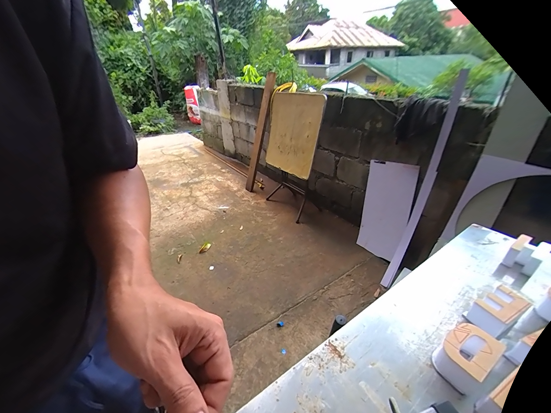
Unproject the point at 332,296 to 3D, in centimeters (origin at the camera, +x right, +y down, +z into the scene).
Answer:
(34.7, 55.1, 144.5)

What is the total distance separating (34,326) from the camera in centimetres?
23.4

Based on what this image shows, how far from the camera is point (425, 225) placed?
1.52 metres

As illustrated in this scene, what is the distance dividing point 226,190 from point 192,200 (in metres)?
0.44

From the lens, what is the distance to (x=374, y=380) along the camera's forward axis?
345mm

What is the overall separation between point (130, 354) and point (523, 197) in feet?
5.00

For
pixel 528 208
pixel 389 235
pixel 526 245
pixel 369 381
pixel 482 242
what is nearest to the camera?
pixel 369 381

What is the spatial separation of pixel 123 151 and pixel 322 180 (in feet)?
6.96

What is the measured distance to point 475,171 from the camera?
3.884 ft

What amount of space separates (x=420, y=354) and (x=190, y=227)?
2.03 meters

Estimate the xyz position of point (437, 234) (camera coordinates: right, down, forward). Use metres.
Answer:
(1.006, 0.173, 1.460)

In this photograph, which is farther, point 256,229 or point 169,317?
point 256,229

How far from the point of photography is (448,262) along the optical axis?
1.798 ft

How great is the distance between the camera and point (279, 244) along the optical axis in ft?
6.15

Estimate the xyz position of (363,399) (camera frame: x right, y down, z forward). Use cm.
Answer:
(12.1, 26.7, 32.5)

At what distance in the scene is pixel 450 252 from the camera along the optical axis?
1.904 feet

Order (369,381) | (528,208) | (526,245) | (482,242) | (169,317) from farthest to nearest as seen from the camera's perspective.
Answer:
(528,208) > (482,242) > (526,245) > (369,381) > (169,317)

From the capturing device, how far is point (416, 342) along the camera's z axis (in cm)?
39.3

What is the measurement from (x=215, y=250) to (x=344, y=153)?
1298mm

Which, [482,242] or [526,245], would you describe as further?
[482,242]

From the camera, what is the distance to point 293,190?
2.64m

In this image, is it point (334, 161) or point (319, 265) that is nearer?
point (319, 265)

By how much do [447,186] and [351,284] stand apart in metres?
0.80
